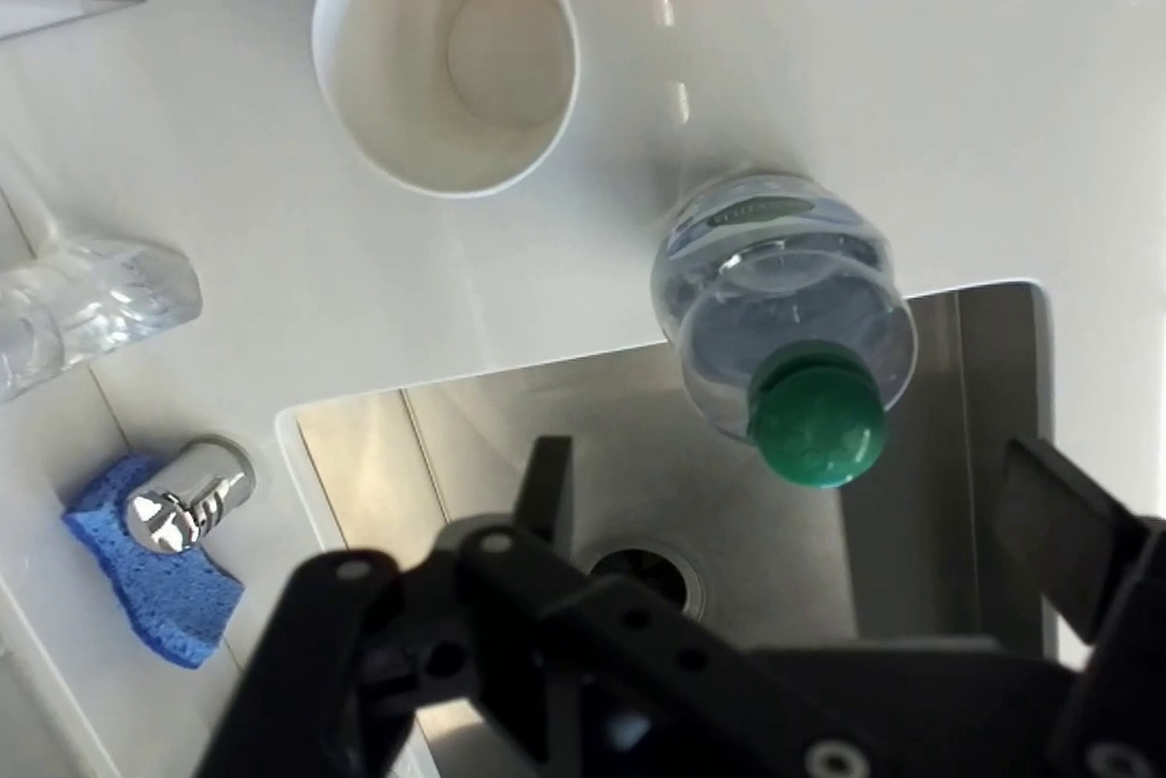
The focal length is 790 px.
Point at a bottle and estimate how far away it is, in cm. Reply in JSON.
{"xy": [785, 317], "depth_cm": 20.7}
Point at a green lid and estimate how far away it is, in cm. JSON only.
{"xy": [814, 392], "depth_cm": 17.5}
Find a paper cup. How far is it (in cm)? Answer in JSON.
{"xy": [449, 74], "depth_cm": 35.8}
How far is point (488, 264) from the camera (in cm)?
40.1
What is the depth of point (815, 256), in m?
0.22
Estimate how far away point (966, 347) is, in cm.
56.4
